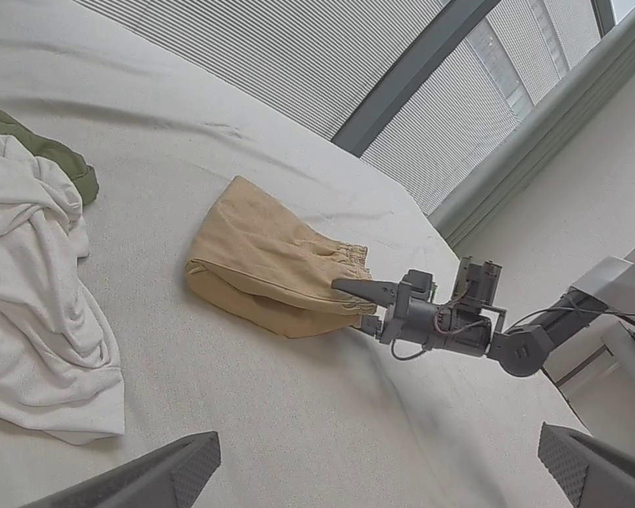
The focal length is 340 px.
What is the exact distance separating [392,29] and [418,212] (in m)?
0.791

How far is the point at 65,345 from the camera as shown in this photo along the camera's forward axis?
21.5cm

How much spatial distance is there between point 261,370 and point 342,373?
11.5 centimetres

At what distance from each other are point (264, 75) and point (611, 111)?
1.978m

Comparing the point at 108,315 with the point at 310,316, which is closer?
the point at 108,315

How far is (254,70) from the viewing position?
118.1 cm

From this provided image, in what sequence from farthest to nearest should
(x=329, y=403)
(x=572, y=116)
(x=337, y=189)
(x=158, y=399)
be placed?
(x=572, y=116) → (x=337, y=189) → (x=329, y=403) → (x=158, y=399)

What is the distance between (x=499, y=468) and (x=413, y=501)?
9.14 inches

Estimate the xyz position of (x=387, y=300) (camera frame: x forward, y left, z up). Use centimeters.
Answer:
(39.6, -8.3, -5.5)

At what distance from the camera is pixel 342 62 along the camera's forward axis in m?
1.288

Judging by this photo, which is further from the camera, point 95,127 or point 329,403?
point 95,127

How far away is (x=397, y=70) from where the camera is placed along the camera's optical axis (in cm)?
134.9

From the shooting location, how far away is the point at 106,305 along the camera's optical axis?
0.935ft

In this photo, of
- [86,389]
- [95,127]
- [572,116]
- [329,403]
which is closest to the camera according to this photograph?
[86,389]

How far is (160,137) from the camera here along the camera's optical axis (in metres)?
0.530

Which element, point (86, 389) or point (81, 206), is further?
point (81, 206)

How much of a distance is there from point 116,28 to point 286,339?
3.095 ft

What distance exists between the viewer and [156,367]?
0.906 feet

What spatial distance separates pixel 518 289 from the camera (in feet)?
5.892

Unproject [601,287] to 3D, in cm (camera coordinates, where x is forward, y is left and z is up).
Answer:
(29.3, -30.7, -3.6)

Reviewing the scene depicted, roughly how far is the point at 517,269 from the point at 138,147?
1.986 m

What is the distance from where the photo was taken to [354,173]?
120.0cm

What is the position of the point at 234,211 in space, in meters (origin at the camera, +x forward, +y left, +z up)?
(0.464, 0.113, 0.057)
